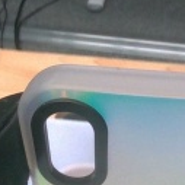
Camera distance of the spot at <104, 181>? Give it in centimeters.
Answer: About 8 cm
What's the distance to the frosted translucent phone case at <165, 175> from the camera position? Give it in centimeters.
Answer: About 8 cm
Would the spot at <95, 114> be more than 3 cm from the camera in this shot?
Answer: Yep
Is the spot at <171, 44> nearer than 300 cm to the camera or not?
Answer: Yep
The spot at <0, 134> — depth? Give it in centimeters.
Answer: About 7 cm
How far away from the viewer does the spot at <140, 102> sit? Give it in centimeters.
Answer: About 7 cm
What's the z-distance of the spot at <147, 117> from the camera? Give it in centimeters.
Answer: About 7 cm
How much distance lies between the spot at <95, 114> and the spot at <140, 102>, point to point? Give it in centimeters.
Answer: About 1 cm
